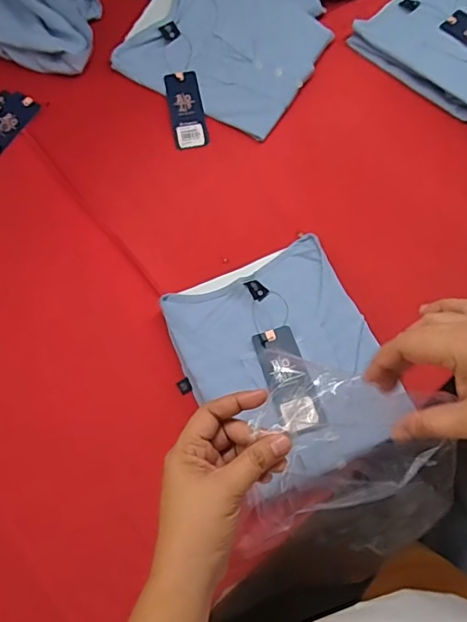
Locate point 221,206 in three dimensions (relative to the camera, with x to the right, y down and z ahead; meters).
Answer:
(-0.016, -0.141, 0.690)

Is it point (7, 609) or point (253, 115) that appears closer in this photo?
point (7, 609)

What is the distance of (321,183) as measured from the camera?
0.705 metres

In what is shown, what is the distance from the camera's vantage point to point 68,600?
51.9 centimetres

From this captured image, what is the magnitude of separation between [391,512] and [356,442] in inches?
3.36

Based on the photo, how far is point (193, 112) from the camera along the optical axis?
724 mm

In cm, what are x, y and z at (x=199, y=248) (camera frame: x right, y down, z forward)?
(-4.4, -8.1, 66.6)

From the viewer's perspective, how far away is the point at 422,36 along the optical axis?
0.760 m

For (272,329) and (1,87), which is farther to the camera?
(1,87)

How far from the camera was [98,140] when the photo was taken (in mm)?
715

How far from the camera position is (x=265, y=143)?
71.1 centimetres

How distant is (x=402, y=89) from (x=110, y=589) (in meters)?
0.746

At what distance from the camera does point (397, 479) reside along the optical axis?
449 mm

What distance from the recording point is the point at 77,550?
0.537 metres

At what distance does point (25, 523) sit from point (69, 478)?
62mm

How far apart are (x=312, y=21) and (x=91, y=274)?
0.495 metres

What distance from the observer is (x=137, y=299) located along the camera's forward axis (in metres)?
0.632

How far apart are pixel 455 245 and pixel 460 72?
25.2 centimetres

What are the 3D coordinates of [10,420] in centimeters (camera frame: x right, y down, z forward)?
(-25.8, 12.7, 59.5)

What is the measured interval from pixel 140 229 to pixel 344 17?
46.5 centimetres

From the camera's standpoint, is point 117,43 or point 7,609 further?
point 117,43
